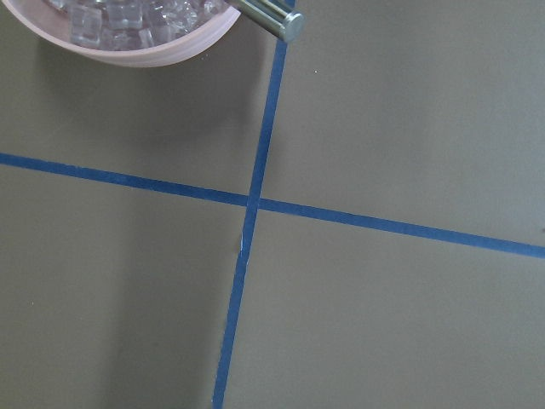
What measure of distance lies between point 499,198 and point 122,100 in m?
0.35

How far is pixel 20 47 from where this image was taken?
1.175 ft

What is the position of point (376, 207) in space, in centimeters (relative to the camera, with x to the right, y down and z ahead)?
(9.2, 0.4, 35.2)

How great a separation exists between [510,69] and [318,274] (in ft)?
0.83

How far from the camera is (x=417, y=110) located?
35.4 centimetres

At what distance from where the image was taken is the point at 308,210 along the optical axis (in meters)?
0.35

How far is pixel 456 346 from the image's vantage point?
34.8cm

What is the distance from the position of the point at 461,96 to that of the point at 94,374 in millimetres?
412

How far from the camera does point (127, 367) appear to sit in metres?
0.35

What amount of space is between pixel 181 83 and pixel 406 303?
0.926 ft

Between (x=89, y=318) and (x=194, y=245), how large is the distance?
0.11 meters

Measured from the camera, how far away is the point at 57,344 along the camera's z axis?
0.35 meters

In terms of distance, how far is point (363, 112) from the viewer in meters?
0.35

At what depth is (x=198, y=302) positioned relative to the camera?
0.35 meters

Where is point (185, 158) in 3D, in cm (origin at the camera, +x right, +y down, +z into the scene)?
(-8.0, -4.1, 35.5)

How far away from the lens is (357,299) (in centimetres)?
35.0

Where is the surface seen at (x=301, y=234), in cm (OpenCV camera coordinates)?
(2.5, 2.8, 35.2)

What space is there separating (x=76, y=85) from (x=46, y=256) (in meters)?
0.16
